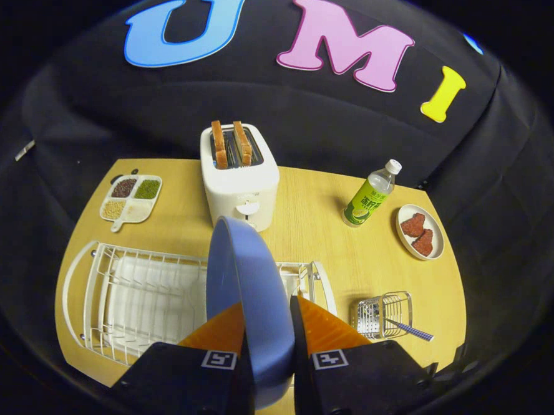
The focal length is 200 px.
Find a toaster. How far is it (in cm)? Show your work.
Pixel: (239, 181)
Endpoints: (202, 176), (279, 176)
Span in the image = 279 - 202 = 77 px
True span: about 11.6 cm
Depth = focal length * true span / span in the image = 200 * 11.6 / 77 = 30.1 cm
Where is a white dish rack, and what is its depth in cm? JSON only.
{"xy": [143, 311], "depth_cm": 25.6}
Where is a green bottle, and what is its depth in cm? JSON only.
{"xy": [375, 189], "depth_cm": 36.8}
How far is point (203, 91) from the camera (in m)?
0.376
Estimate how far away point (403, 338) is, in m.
0.295
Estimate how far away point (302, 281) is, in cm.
35.1
